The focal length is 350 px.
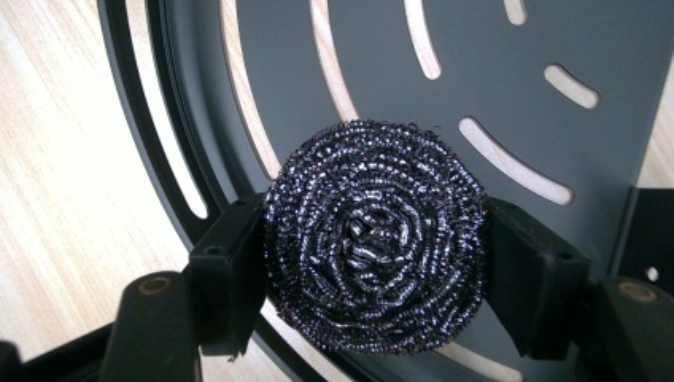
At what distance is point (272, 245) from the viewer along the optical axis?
84 mm

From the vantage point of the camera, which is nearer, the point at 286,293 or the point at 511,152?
the point at 286,293

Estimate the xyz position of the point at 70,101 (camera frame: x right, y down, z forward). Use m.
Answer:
(-0.126, -0.042, 0.162)

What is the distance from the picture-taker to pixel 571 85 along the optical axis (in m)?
0.14

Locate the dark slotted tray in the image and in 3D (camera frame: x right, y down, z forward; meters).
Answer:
(604,48), at (0.111, -0.059, 0.141)

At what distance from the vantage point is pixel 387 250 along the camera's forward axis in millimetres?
79

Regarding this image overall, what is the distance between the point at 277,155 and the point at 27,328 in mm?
153

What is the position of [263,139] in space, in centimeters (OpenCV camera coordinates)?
(-3.3, -2.3, 15.5)

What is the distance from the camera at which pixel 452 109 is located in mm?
148

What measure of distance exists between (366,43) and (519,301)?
119 mm

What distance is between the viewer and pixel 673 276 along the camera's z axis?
12.2 centimetres

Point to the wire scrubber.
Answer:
(374,236)

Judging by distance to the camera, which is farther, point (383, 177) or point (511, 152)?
point (511, 152)

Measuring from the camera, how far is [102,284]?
0.17 metres

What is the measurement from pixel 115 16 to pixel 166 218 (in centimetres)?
9.4

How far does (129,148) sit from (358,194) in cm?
13.2

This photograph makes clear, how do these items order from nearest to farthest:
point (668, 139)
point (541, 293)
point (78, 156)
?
point (541, 293)
point (668, 139)
point (78, 156)

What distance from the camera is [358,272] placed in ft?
0.26

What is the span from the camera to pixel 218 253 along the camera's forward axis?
6.6cm
